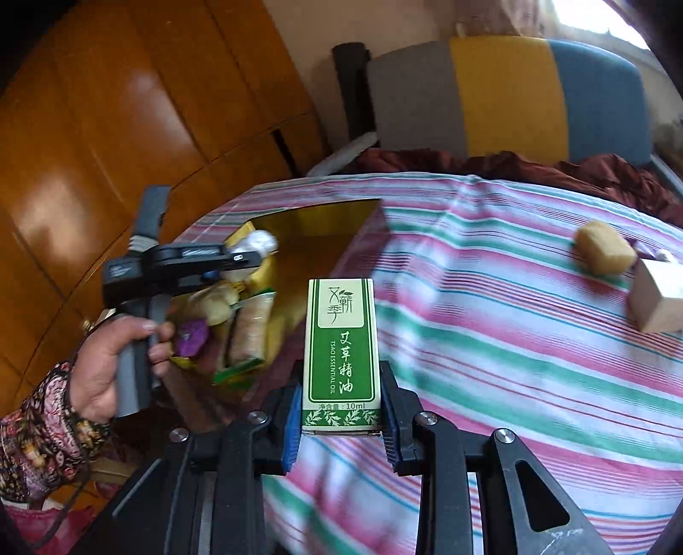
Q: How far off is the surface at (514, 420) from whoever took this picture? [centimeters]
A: about 13.2 cm
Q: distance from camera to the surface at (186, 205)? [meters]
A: about 0.852 m
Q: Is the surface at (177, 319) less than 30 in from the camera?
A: yes
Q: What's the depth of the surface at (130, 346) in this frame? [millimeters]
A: about 168 mm
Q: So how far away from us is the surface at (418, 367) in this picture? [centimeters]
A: about 18.9 cm
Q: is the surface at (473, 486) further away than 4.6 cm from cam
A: yes
